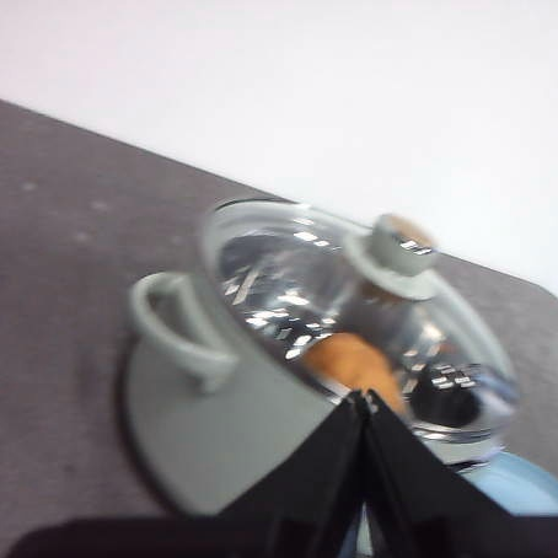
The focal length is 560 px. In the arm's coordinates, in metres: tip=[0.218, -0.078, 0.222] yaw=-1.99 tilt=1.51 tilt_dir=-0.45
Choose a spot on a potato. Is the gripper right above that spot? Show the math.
Potato: pixel (350, 364)
Where the gripper would land: below the image
Error right in the image ≈ 0.047 m
Error up in the image ≈ 0.204 m
Image right, in the arm's axes = (cos(yaw), sin(yaw)) = (cos(-1.99), sin(-1.99)) = (-0.407, -0.913)
Image up, in the arm's axes = (-sin(yaw), cos(yaw)) = (0.913, -0.407)
Move = error right · image right + error up · image up = 0.047 · (-0.407, -0.913) + 0.204 · (0.913, -0.407) = (0.167, -0.126) m
Goal = tip + move = (0.218, -0.078) + (0.167, -0.126) = (0.385, -0.204) m
Distance to move = √(0.167² + (-0.126)²) = 0.209 m
Lined up (within 0.02 m)? 0.209 ≥ 0.02, so no
